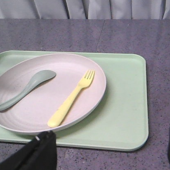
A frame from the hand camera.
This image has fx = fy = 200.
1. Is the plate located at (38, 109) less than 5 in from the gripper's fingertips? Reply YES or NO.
NO
